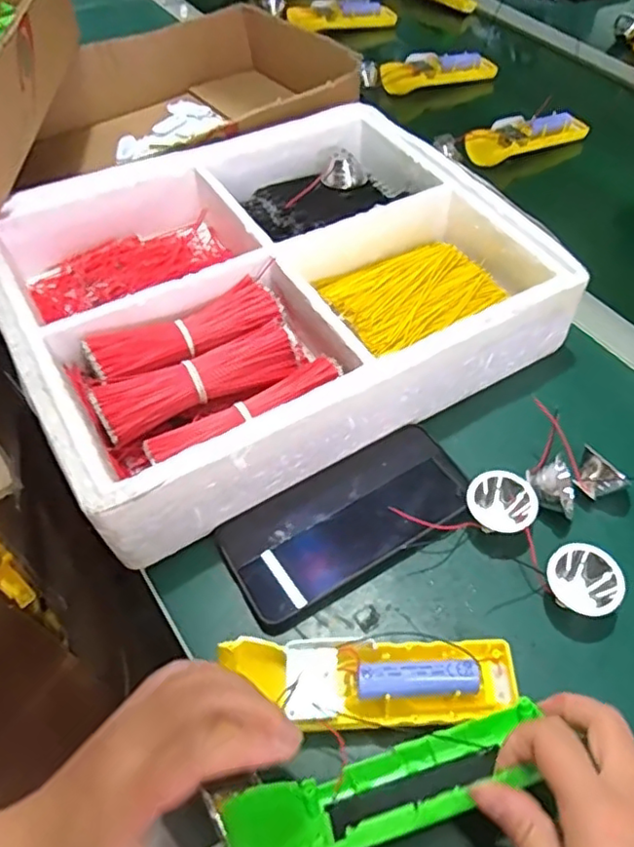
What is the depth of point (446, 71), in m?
0.798
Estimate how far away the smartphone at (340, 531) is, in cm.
41.3
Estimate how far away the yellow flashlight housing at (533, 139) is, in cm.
72.3
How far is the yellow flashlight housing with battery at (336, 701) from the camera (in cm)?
33.6
